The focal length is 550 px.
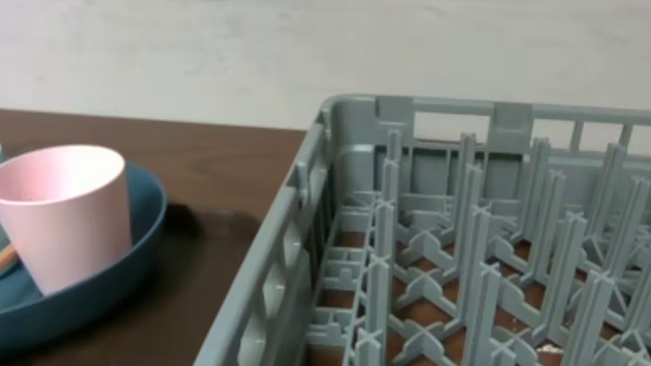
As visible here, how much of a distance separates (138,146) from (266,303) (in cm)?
39.6

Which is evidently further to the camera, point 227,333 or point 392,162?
point 392,162

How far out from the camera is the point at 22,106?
70.4 cm

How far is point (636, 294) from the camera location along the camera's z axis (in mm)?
309

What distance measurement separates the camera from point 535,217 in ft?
1.327

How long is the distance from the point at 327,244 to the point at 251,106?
0.964 ft

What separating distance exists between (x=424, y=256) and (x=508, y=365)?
0.620 feet

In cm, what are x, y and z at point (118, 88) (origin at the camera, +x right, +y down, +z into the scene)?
(-23.4, -10.8, 66.5)

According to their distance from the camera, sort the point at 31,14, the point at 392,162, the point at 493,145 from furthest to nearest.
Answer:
the point at 31,14 → the point at 493,145 → the point at 392,162

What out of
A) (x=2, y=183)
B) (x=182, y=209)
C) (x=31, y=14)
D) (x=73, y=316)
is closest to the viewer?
(x=73, y=316)

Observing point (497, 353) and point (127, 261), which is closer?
point (497, 353)

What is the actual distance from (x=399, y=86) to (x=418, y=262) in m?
0.256

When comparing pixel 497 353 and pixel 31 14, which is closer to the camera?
pixel 497 353

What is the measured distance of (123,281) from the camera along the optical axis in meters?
0.348

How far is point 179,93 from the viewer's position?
0.652 metres

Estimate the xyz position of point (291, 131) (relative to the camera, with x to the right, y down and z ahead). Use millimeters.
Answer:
(-36, -58, 636)

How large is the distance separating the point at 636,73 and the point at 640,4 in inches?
2.67

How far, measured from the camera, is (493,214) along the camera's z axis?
1.422 feet

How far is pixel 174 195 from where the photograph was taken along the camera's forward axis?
50.8cm

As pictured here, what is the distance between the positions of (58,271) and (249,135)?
311mm

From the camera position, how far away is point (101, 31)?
2.090ft

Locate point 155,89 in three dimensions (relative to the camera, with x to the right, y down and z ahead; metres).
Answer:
(-0.191, -0.105, 0.656)

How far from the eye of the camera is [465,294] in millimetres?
337
